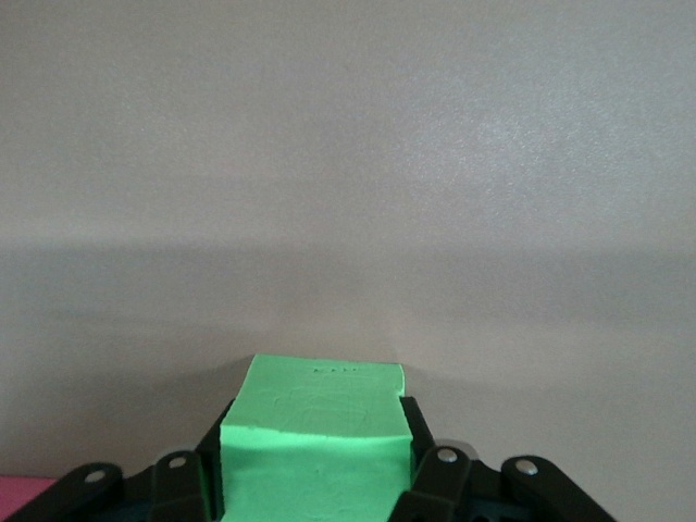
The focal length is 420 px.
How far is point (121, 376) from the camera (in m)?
0.18
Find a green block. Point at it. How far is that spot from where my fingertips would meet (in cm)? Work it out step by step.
Where the fingertips would meet: pixel (322, 416), depth ~ 16.4 cm
Green block: pixel (315, 434), depth ~ 11.9 cm
Ahead = object depth - fingertip depth = 11.9 - 16.4 = -4.5 cm
Right of the fingertips ~ 0.1 cm
Down from the fingertips ~ -1.1 cm
Total distance = sqrt(ahead**2 + right**2 + down**2) = sqrt((-4.5)**2 + 0.1**2 + (-1.1)**2) = 4.6 cm
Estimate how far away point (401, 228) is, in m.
0.17
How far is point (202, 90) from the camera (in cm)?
16.1
